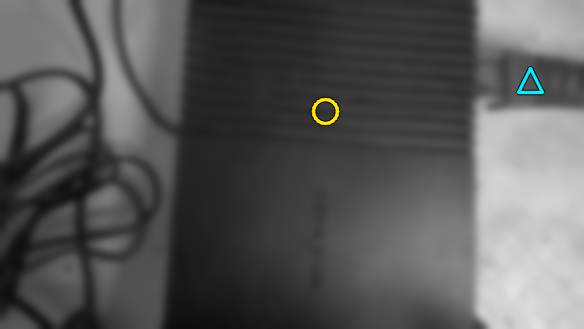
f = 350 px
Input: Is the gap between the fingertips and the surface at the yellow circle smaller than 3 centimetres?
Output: no
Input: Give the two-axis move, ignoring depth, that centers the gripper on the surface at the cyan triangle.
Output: 6.8 centimetres right, 5.6 centimetres up
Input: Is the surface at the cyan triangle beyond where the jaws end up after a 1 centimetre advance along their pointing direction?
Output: yes
